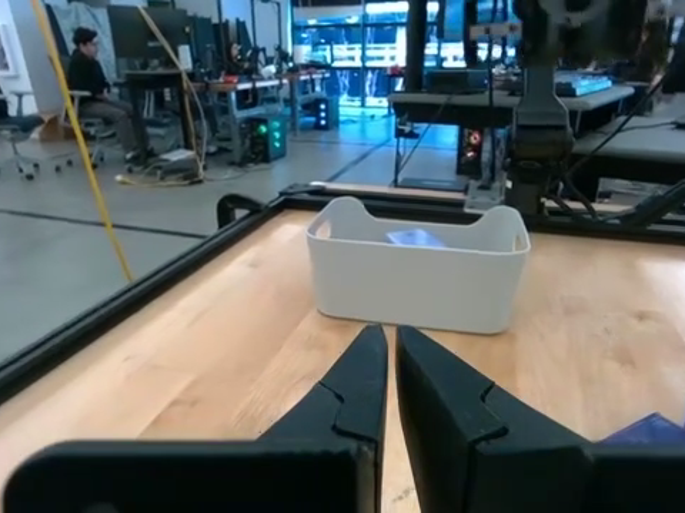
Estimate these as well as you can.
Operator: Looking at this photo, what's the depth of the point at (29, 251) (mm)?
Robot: About 2755 mm.
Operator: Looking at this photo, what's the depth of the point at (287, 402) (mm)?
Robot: About 331 mm.
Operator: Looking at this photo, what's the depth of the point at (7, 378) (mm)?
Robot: About 335 mm.
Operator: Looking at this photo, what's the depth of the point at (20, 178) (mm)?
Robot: About 4296 mm.
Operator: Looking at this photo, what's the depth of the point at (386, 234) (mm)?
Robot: About 525 mm.
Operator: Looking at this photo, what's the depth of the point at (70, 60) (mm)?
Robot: About 3812 mm.
